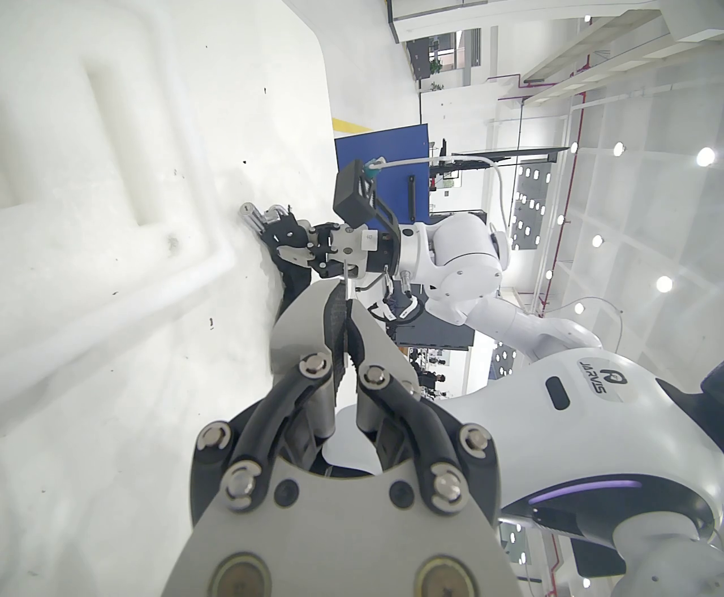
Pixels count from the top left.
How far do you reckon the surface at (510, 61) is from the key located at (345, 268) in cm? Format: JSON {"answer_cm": 786.2}
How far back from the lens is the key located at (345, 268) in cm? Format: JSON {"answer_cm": 34.4}
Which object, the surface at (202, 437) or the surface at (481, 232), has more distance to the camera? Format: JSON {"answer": "surface at (481, 232)"}
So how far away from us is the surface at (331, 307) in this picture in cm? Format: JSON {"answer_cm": 11.2}
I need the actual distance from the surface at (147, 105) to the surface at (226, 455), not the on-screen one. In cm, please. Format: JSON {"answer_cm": 22.1}
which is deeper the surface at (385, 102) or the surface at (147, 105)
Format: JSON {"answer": "surface at (385, 102)"}
